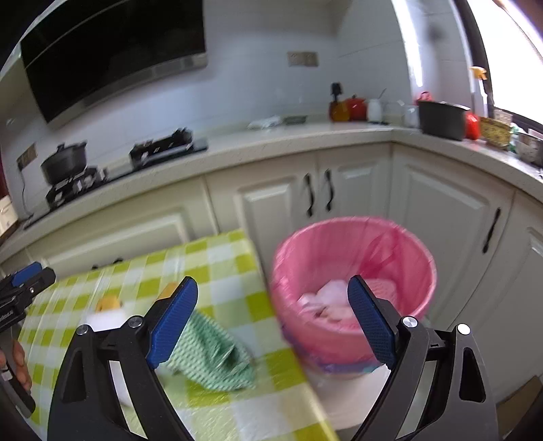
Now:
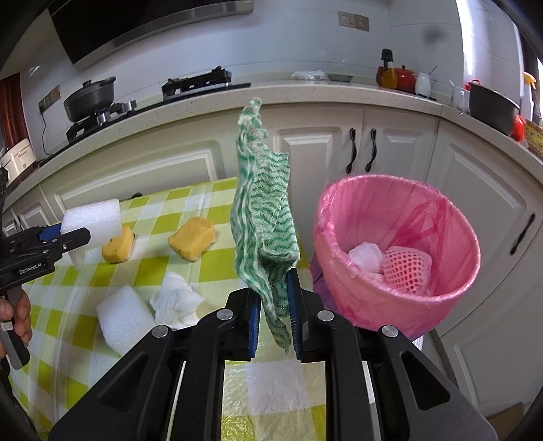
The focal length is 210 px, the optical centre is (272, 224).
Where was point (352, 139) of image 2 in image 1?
[308, 184]
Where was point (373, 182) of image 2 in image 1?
[327, 227]
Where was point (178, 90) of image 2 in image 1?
[145, 154]
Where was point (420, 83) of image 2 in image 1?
[371, 110]
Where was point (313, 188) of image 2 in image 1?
[279, 236]
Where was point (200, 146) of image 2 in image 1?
[169, 211]
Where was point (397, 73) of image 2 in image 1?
[348, 104]
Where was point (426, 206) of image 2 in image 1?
[381, 238]
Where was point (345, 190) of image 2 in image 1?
[301, 241]
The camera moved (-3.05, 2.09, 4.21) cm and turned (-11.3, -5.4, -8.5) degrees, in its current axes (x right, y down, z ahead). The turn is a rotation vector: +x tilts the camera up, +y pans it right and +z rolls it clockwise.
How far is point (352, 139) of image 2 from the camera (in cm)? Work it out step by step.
In image 1: (308, 184)
Lens distortion: too large to triangulate
Estimated depth ≈ 47.4 cm
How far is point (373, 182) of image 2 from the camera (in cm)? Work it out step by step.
In image 1: (327, 227)
Lens distortion: too large to triangulate
Estimated depth ≈ 31.3 cm
